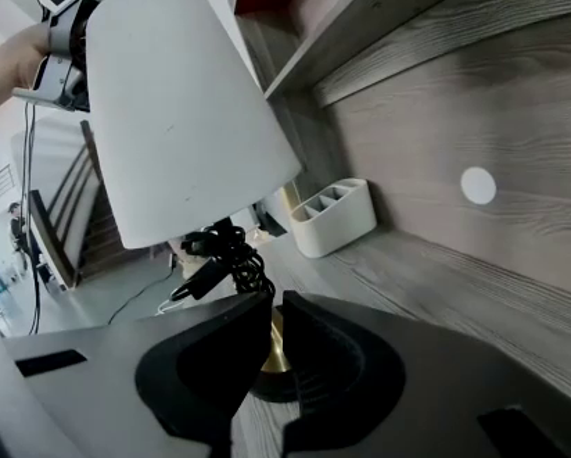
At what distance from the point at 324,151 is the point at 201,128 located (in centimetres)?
40.1

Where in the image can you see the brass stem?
(273, 347)

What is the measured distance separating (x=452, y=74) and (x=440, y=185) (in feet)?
0.511

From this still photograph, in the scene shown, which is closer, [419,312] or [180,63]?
[180,63]

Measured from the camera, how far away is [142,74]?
0.082 metres

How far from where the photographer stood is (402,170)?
31.9cm

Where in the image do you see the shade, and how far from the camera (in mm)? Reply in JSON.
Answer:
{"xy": [178, 108], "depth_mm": 92}

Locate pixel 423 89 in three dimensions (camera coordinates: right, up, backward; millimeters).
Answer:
(185, 173, -205)

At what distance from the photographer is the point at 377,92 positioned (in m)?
0.273

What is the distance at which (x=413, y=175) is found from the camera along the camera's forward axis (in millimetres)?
302

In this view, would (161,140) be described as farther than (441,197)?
No

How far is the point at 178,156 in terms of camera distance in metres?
0.096

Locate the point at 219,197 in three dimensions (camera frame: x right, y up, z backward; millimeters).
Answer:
(-34, 16, -105)

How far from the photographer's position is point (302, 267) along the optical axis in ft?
1.370

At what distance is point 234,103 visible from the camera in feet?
0.351

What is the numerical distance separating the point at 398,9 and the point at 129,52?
0.797ft

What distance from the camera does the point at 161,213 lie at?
0.331 feet

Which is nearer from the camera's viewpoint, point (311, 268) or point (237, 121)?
point (237, 121)

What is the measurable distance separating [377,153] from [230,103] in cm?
32.9
